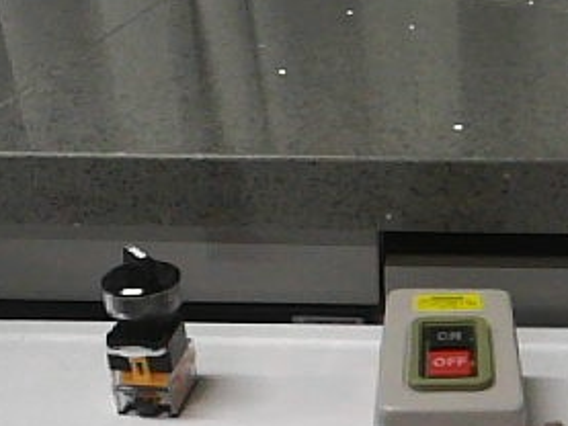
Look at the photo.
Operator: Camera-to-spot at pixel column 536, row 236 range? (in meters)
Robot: about 0.507 metres
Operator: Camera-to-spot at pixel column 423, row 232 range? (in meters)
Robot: about 0.514 metres
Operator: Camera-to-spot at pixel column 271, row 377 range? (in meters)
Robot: about 0.489 metres
